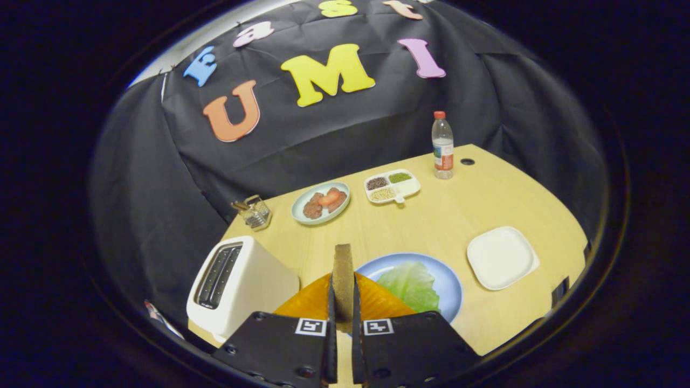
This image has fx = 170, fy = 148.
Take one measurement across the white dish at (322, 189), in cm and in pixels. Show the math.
Physical size ≈ 20.9 cm
Opposite edges: (293, 217), (349, 189)
Apparent size = √((349 − 293)² + (217 − 189)²) = 63 px
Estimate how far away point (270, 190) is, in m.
0.83
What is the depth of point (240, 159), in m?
0.72
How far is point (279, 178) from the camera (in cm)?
80.5
